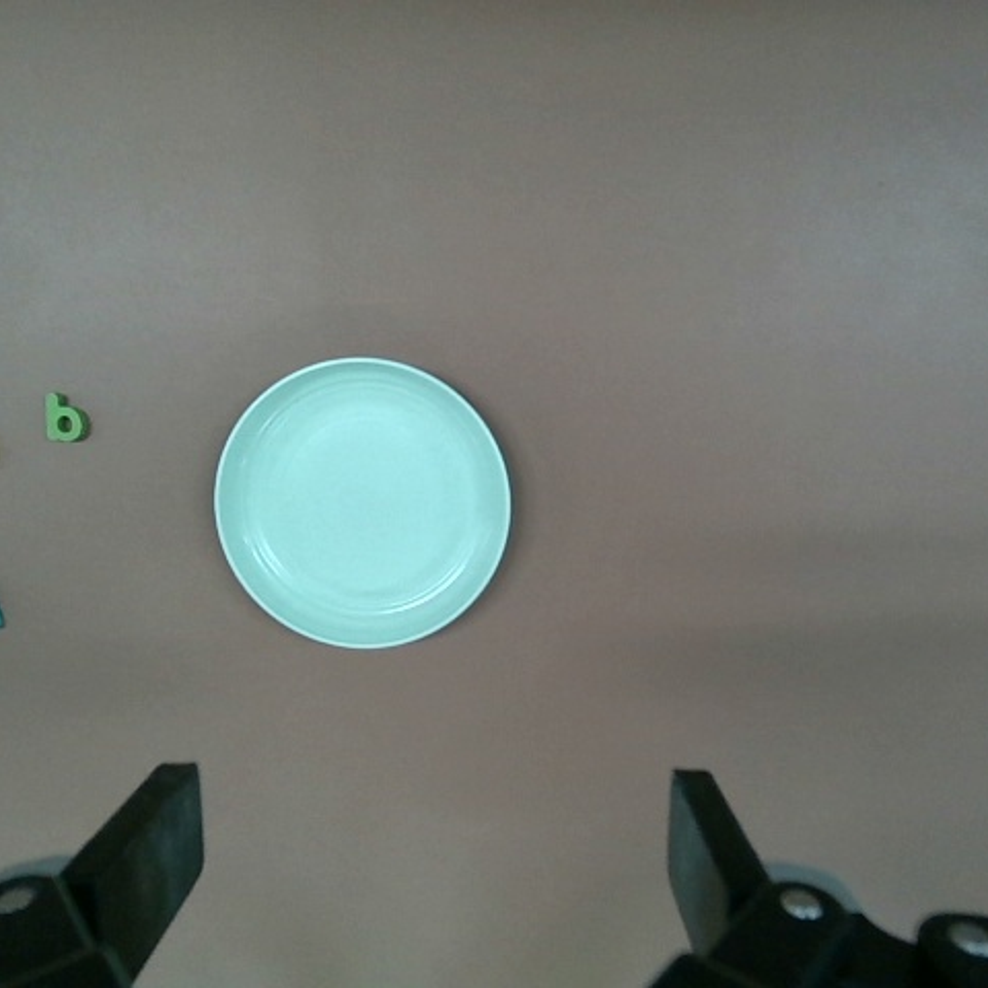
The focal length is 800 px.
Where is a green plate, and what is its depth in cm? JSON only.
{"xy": [365, 505], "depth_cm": 55.6}
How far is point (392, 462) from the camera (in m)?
0.551
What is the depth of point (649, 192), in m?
0.526
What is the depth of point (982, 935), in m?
0.095
